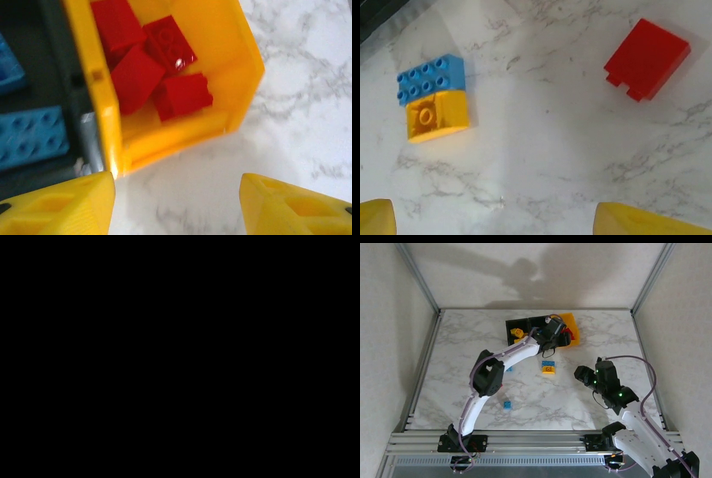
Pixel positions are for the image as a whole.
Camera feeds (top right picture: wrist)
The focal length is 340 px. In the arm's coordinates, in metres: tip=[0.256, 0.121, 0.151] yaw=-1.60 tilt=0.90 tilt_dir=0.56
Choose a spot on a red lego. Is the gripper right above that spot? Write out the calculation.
Red lego: pixel (645, 58)
Going straight down, the gripper lands at: (627, 200)
Offset right in the picture: about 0.023 m
Offset up in the picture: about 0.081 m
Picture right, in the arm's axes = (cos(yaw), sin(yaw)) = (cos(-1.60), sin(-1.60)) = (-0.029, -1.000)
Picture up, in the arm's axes = (-sin(yaw), cos(yaw)) = (1.000, -0.029)
Move = offset right * picture right + offset up * picture up = 0.023 * (-0.029, -1.000) + 0.081 * (1.000, -0.029) = (0.080, -0.025) m
Goal = tip + move = (0.256, 0.121) + (0.080, -0.025) = (0.336, 0.096) m
Distance to move = sqrt(0.080^2 + (-0.025)^2) = 0.084 m
Lined up (within 0.02 m)? 0.084 >= 0.02, so no
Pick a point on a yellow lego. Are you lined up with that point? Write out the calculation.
Yellow lego: pixel (439, 115)
Going straight down, the gripper lands at: (627, 200)
Offset right in the picture: about -0.132 m
Offset up in the picture: about 0.062 m
Picture right, in the arm's axes = (cos(yaw), sin(yaw)) = (cos(-1.60), sin(-1.60)) = (-0.029, -1.000)
Picture up, in the arm's axes = (-sin(yaw), cos(yaw)) = (1.000, -0.029)
Move = offset right * picture right + offset up * picture up = -0.132 * (-0.029, -1.000) + 0.062 * (1.000, -0.029) = (0.066, 0.130) m
Goal = tip + move = (0.256, 0.121) + (0.066, 0.130) = (0.322, 0.251) m
Distance to move = sqrt(0.066^2 + 0.130^2) = 0.146 m
Lined up (within 0.02 m)? 0.146 >= 0.02, so no
